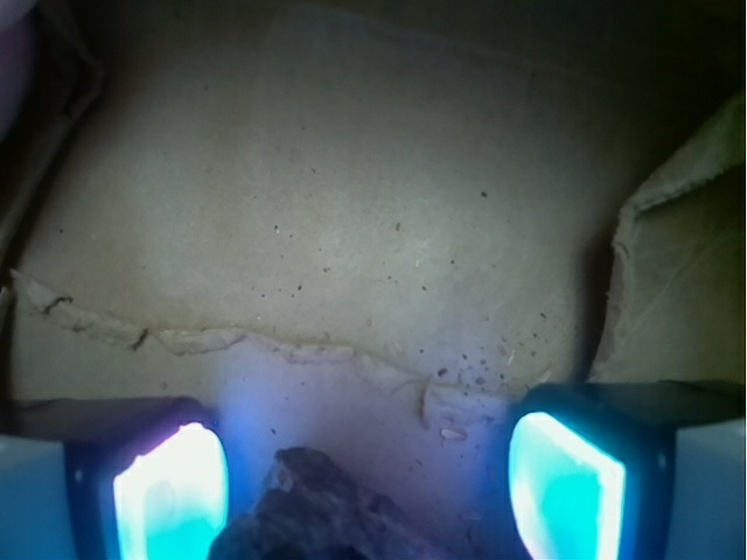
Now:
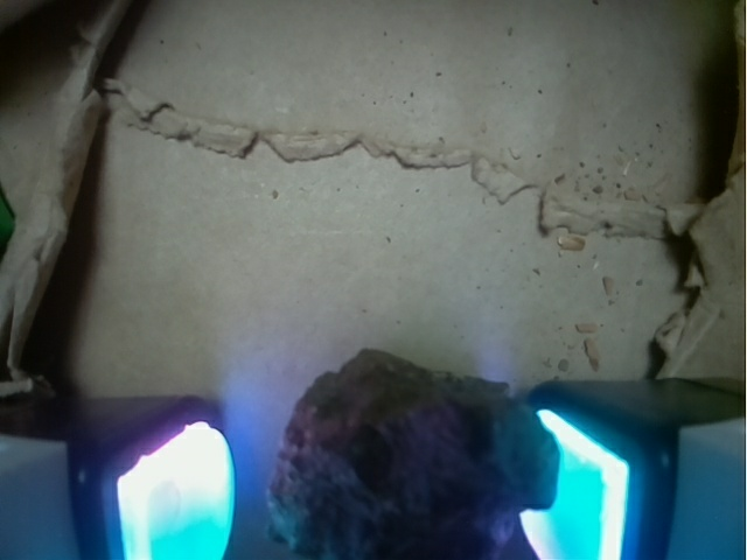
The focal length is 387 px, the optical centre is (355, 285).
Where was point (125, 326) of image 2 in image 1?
out of view
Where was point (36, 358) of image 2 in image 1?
out of view
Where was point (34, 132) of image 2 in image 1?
out of view
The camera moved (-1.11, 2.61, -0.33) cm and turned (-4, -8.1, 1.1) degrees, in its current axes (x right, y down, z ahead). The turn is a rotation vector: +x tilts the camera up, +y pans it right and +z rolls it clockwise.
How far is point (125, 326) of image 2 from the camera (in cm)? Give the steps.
Same point in image 1: out of view, so can't triangulate
Depth: about 6.3 cm
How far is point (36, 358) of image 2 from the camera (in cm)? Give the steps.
Same point in image 1: out of view, so can't triangulate
Depth: about 6.2 cm
